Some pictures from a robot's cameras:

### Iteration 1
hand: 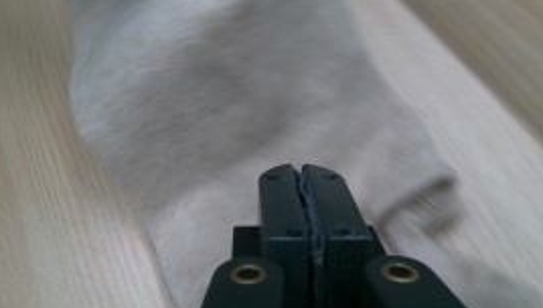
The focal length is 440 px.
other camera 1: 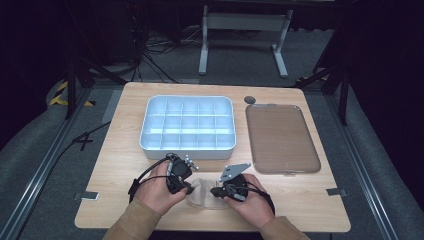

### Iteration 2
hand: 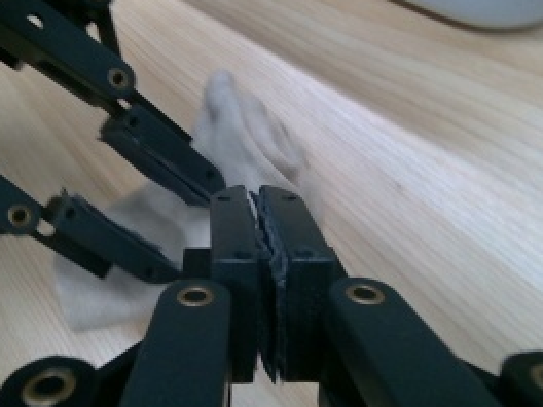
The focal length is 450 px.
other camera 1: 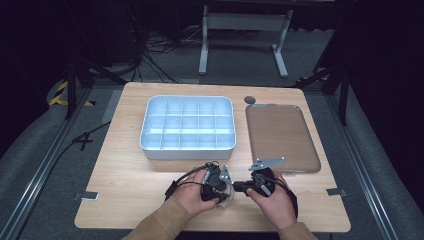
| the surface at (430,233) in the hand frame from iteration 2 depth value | 15cm |
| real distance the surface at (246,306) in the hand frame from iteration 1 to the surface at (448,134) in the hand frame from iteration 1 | 11cm |
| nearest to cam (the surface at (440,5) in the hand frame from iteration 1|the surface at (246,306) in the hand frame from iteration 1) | The surface at (246,306) in the hand frame from iteration 1 |
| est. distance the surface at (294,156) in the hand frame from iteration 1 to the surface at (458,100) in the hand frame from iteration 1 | 6cm |
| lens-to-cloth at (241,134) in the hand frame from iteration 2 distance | 13cm |
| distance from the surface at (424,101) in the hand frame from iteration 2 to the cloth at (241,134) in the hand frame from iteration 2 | 8cm |
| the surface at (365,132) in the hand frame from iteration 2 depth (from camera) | 17cm |
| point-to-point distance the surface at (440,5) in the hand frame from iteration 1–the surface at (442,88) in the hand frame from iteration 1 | 4cm |
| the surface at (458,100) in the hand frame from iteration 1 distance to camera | 14cm |
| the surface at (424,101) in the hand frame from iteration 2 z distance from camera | 17cm |
